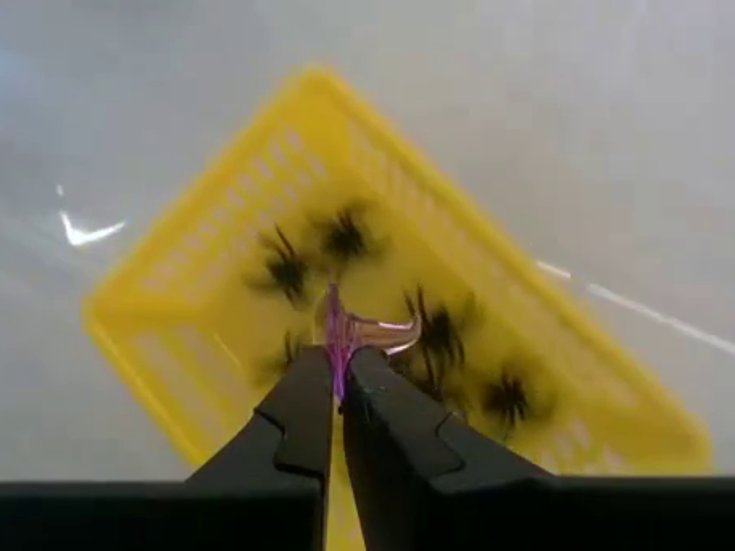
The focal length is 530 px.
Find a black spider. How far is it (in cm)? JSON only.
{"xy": [287, 268], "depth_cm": 21.0}
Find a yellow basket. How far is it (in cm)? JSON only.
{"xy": [187, 331], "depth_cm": 20.9}
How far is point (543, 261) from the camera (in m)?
0.191
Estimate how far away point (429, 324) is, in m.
0.195
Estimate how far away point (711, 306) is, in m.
0.177
